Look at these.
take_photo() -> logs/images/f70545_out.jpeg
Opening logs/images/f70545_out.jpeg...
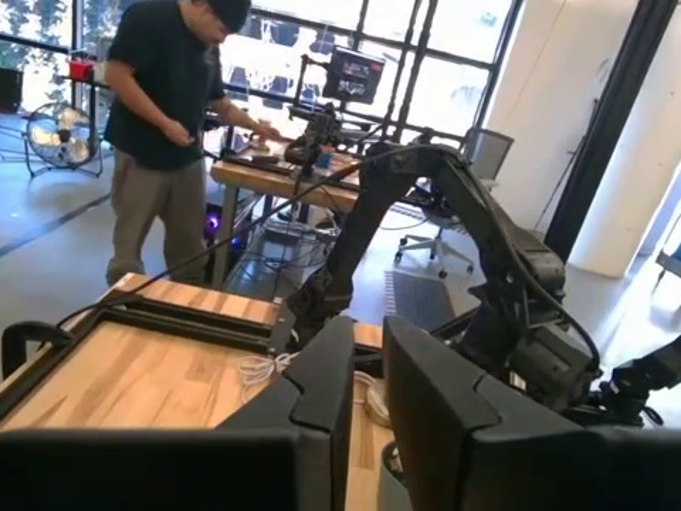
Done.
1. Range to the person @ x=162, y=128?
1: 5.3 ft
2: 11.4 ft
1
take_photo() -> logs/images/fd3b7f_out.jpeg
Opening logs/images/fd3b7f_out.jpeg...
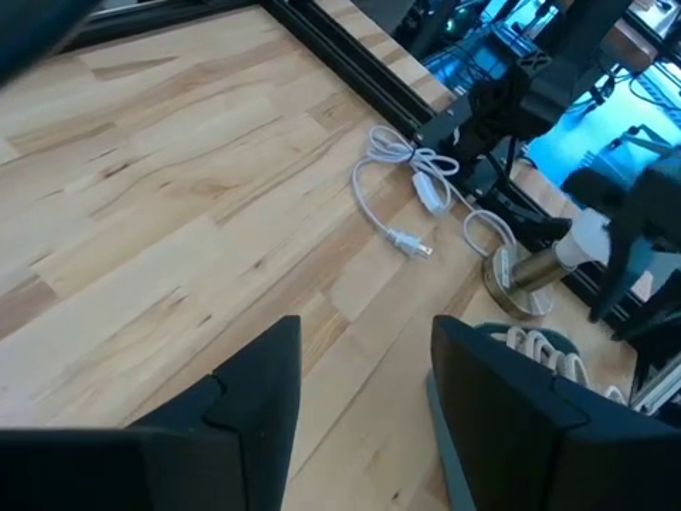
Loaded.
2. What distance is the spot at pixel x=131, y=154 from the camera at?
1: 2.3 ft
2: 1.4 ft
2
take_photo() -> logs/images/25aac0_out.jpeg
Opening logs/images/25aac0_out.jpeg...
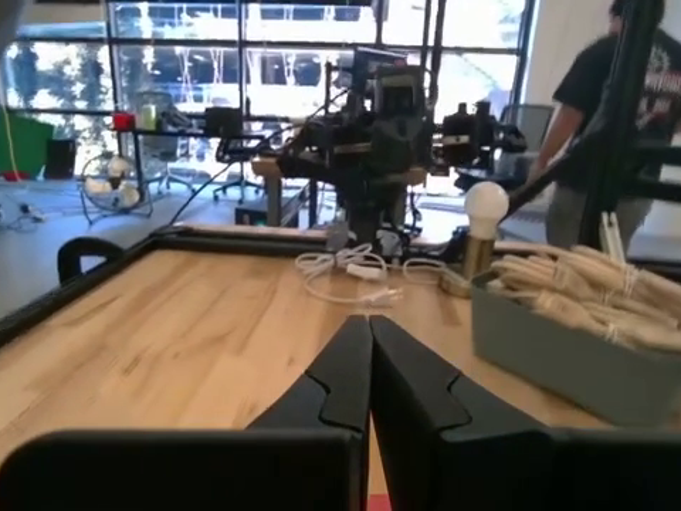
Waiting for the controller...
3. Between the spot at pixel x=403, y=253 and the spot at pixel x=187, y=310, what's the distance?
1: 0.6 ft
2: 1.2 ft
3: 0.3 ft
2
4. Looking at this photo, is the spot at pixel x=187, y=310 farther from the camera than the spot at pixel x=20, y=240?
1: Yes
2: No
2
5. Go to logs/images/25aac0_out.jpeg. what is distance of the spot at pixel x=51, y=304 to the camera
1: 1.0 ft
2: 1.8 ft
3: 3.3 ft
2
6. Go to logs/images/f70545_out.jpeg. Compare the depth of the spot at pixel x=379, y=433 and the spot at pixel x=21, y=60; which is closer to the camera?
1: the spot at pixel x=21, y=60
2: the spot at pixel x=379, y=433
2
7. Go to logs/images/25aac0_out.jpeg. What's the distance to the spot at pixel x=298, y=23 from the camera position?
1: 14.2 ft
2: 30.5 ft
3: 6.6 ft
1
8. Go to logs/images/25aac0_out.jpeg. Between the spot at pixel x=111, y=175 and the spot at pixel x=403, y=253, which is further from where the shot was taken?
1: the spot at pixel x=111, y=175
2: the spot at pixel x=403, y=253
1
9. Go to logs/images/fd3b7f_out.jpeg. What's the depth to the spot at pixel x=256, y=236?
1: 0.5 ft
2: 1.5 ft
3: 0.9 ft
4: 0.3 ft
2
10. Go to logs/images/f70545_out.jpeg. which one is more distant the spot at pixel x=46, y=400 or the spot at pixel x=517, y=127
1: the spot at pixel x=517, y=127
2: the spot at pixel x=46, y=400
1
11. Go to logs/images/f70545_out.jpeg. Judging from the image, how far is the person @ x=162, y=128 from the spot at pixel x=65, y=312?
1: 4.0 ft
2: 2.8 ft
1
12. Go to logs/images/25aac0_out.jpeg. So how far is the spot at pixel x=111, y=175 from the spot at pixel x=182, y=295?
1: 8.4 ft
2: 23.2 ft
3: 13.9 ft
3
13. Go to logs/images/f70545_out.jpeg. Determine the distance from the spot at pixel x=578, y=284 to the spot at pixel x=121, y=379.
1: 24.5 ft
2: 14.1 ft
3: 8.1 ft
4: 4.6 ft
2
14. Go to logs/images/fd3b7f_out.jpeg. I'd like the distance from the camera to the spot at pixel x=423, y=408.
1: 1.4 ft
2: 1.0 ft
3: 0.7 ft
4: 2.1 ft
1
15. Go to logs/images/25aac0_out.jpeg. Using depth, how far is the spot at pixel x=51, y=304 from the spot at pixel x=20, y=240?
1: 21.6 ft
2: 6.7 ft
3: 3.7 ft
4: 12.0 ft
4
